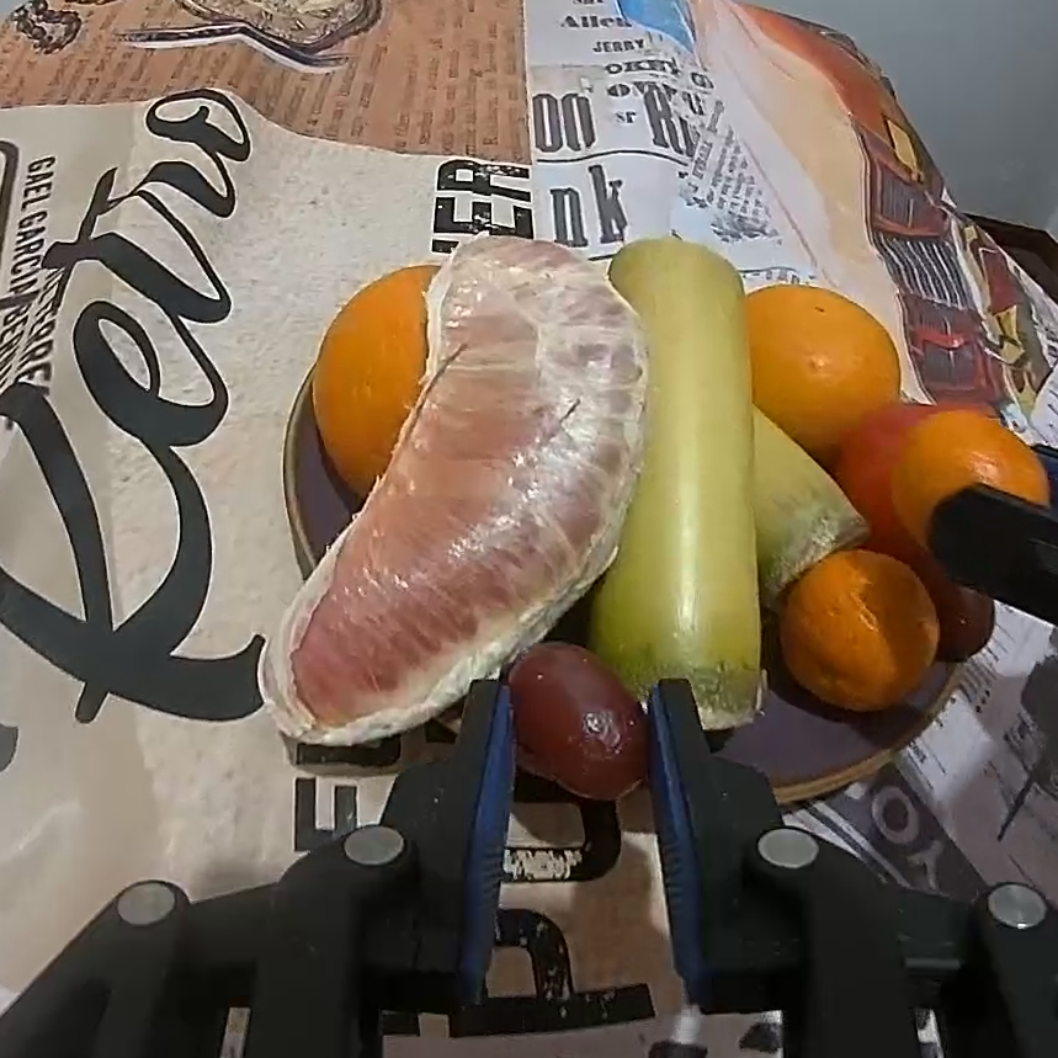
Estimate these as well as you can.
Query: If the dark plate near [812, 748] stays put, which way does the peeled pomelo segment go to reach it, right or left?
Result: Right
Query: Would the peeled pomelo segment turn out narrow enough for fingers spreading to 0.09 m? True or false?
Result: True
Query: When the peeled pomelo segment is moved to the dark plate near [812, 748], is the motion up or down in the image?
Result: Down
